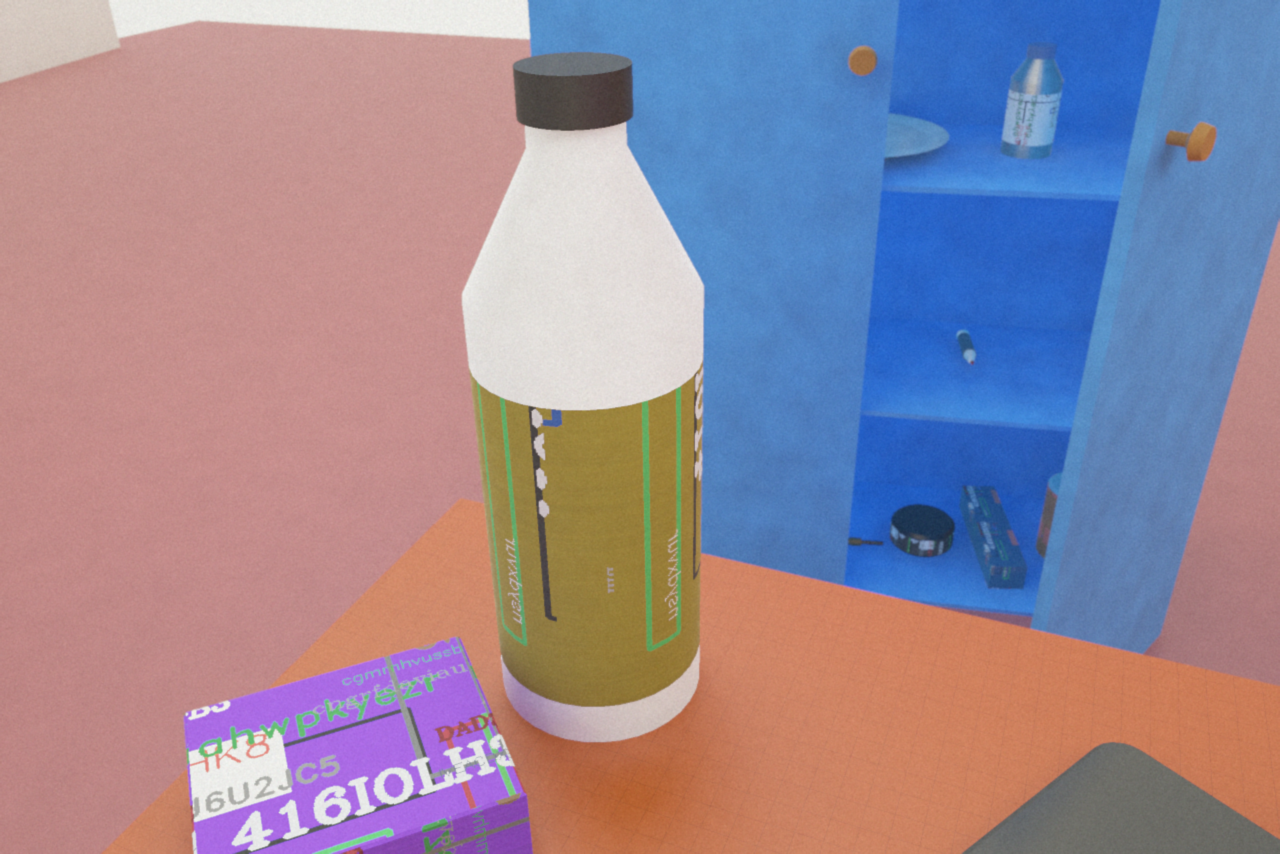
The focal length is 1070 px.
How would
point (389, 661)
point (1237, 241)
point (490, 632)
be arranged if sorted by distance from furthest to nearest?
point (1237, 241), point (490, 632), point (389, 661)

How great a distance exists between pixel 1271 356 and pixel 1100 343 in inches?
54.66

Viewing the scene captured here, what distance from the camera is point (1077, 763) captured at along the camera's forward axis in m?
0.315

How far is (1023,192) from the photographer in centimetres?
108.9

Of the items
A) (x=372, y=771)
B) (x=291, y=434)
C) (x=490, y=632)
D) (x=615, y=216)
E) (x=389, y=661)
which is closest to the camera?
(x=615, y=216)

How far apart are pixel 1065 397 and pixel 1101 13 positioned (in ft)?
1.464

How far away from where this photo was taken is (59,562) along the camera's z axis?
1477 mm

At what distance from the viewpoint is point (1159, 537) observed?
1138 mm

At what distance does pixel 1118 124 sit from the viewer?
1.292 meters

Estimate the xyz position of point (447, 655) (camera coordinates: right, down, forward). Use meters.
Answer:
(-0.060, 0.071, 0.331)

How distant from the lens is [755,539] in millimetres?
1349

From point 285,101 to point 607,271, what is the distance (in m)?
4.075

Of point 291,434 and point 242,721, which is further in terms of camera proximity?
point 291,434

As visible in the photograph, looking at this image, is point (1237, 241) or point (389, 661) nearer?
point (389, 661)

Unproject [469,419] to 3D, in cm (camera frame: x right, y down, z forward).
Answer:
(-28.9, -1.3, 181.0)

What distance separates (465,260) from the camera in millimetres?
2472

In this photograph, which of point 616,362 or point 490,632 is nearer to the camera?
point 616,362

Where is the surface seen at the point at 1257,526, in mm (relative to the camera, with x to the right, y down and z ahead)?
(867, 140, 1498)

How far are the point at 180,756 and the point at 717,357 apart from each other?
2.427 feet

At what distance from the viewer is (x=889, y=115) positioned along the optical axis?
1313 millimetres

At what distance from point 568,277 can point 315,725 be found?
150 millimetres

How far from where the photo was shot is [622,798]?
317mm

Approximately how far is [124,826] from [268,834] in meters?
0.963
